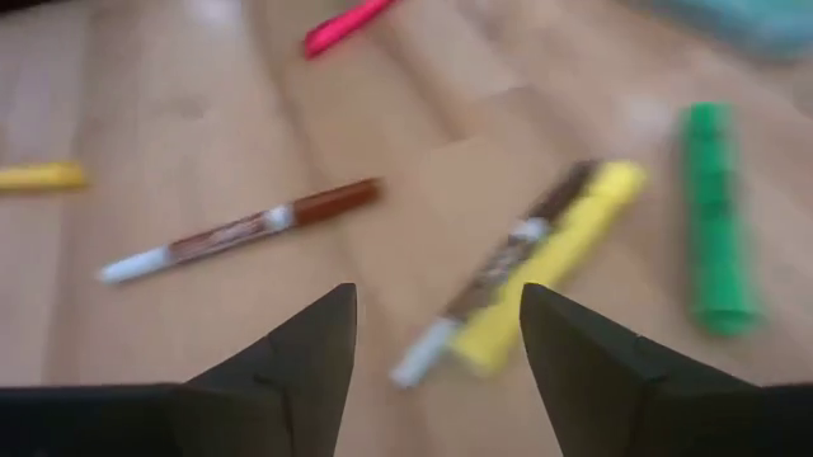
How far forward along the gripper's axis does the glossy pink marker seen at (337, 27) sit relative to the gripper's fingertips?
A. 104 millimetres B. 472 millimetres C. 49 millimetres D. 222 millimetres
D.
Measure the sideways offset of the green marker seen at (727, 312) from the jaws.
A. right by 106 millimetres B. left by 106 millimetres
A.
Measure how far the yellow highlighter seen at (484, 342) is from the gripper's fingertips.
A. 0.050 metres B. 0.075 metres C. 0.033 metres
A.
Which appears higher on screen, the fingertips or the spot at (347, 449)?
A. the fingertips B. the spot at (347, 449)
A.
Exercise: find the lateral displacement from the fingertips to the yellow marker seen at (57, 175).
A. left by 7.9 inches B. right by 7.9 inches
A.
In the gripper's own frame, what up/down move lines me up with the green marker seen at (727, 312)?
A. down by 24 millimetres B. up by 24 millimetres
A.
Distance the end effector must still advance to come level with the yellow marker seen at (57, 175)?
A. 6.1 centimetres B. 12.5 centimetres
B.
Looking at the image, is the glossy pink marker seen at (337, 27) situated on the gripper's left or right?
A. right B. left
B.
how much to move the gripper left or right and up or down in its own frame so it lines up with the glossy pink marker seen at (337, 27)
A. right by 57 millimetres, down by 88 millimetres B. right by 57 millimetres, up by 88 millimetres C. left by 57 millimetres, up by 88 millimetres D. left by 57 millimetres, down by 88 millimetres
C.
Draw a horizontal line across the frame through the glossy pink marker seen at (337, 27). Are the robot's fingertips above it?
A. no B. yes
A.
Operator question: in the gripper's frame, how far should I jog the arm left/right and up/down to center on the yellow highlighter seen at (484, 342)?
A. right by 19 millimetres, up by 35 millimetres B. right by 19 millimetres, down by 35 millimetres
B.
